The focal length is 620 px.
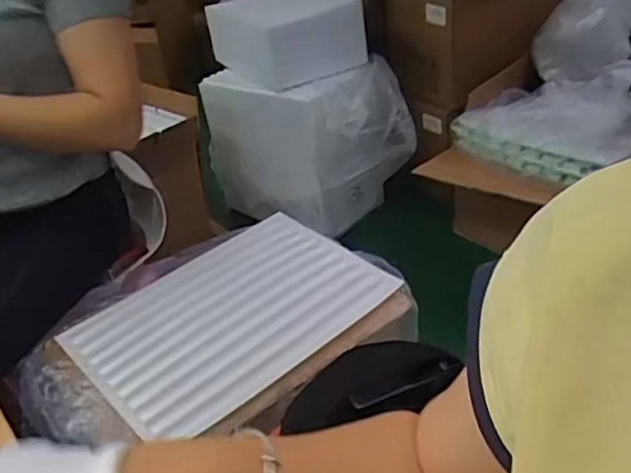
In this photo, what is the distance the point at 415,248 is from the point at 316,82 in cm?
63.8

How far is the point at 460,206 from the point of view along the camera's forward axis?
69.77 inches

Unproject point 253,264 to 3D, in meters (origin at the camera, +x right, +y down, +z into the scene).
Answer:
(-0.107, 0.048, 1.071)

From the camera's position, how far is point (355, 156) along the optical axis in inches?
71.02

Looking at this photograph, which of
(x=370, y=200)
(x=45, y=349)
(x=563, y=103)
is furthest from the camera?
(x=370, y=200)

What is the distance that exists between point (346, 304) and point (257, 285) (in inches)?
6.09

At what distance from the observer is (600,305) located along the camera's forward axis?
215 mm

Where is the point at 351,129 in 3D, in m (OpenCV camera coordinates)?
(0.101, -0.299, 1.736)

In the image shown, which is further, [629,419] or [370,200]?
[370,200]

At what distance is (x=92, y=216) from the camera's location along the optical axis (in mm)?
1082

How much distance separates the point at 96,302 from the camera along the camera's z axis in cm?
103.6

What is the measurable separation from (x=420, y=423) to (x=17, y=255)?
87.6 centimetres

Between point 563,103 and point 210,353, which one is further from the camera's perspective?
point 563,103

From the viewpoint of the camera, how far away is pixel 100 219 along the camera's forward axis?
1101 mm

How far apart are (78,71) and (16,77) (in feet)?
0.294

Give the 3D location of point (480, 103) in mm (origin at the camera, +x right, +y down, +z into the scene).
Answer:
(465, -375, 1745)

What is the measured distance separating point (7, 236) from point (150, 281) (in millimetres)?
238

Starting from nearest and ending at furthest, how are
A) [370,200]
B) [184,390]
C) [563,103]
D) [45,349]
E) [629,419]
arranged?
[629,419]
[184,390]
[45,349]
[563,103]
[370,200]

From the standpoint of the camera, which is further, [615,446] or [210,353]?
[210,353]

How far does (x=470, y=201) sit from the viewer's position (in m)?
1.749

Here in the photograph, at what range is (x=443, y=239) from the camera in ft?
6.828

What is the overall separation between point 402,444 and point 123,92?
0.846 meters

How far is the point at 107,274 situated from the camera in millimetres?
1140
